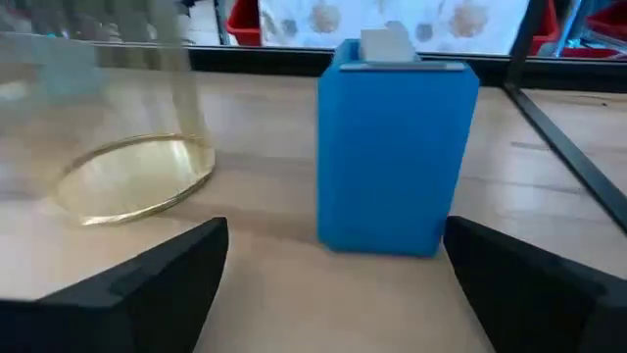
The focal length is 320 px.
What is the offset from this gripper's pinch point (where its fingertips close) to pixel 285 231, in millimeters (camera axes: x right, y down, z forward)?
(-22, 4, 20)

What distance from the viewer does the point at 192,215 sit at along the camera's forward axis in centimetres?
13.8

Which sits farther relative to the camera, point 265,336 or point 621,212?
point 621,212

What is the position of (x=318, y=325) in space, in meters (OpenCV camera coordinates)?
(0.002, 0.045, 0.096)

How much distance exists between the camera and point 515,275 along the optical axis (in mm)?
75

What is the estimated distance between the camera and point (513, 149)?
18.2cm

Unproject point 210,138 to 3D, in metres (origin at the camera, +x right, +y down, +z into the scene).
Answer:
(-0.064, -0.023, 0.196)

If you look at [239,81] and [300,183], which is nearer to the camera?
[300,183]

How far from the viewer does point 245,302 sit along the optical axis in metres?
0.103

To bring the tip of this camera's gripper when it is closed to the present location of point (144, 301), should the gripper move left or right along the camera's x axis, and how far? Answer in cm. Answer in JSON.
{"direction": "left", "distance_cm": 4.3}

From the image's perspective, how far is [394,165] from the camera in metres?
0.095

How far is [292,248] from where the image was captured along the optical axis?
4.79 inches

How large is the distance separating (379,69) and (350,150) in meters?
0.024

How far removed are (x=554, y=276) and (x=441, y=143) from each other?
1.64 inches

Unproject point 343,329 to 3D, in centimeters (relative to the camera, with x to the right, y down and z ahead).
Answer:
(0.9, 4.6, 9.5)

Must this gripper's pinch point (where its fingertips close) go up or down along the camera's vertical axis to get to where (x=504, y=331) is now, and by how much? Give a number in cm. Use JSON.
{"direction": "down", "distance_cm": 2.1}

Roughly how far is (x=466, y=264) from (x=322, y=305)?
46 mm

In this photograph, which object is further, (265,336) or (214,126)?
(214,126)

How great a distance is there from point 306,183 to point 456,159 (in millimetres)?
79

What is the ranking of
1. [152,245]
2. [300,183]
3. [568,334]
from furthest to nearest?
[300,183] → [152,245] → [568,334]

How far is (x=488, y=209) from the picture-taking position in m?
0.139

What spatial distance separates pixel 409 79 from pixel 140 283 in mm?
77

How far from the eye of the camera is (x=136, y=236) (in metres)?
0.127

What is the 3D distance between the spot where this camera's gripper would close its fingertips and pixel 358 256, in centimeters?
1.6

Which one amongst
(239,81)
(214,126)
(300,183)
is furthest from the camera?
(239,81)

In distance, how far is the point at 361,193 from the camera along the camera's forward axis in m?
0.101

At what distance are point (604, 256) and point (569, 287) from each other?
8.1 cm
